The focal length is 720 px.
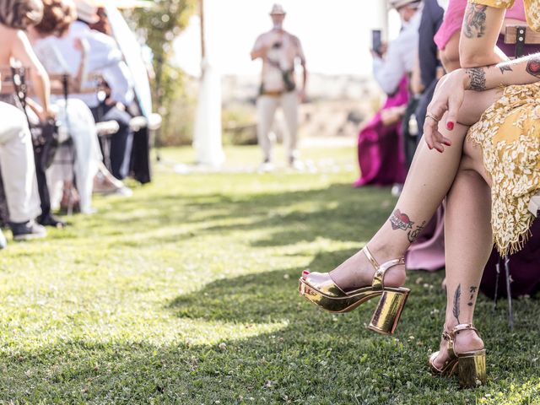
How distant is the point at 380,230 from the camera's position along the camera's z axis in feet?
7.22

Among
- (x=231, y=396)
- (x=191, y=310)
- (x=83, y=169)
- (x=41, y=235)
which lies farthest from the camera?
(x=83, y=169)

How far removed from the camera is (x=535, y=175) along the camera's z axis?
1837mm

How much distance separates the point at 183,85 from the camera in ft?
51.9

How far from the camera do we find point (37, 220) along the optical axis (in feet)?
17.0

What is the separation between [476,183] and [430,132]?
217 millimetres

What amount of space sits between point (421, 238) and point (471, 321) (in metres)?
1.90

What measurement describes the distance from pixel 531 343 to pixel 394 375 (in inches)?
23.1

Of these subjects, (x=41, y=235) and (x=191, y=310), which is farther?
(x=41, y=235)

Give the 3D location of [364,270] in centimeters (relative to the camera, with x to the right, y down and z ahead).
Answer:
(29, 21, 218)

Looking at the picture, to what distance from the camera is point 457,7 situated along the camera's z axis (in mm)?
2607

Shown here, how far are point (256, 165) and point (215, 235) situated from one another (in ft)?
19.9

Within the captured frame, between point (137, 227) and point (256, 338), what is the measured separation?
9.26 ft

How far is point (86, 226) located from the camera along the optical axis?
204 inches

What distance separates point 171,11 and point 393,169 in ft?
28.4

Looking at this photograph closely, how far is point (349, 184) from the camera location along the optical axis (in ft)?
26.7

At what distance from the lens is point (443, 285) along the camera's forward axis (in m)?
3.20

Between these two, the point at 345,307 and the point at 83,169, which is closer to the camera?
the point at 345,307

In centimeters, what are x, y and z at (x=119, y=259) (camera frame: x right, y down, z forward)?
(-83, 32, 401)

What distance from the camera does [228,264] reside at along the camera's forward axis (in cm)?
389

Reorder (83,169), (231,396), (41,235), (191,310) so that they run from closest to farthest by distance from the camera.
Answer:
1. (231,396)
2. (191,310)
3. (41,235)
4. (83,169)

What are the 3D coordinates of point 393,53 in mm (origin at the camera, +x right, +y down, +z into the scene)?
(984, -1185, 5754)

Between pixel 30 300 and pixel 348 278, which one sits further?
pixel 30 300
